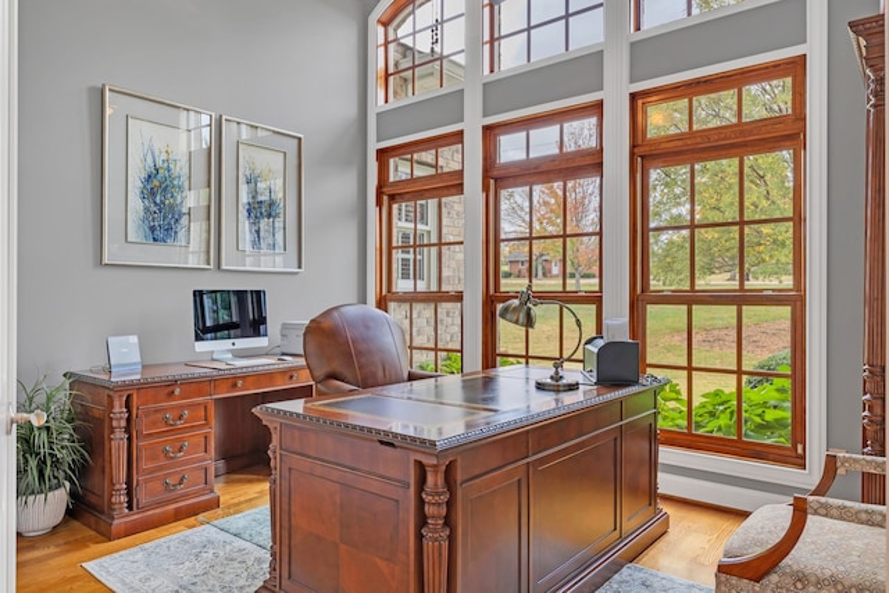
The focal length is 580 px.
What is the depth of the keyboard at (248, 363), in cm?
387.2
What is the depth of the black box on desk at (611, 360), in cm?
277.7
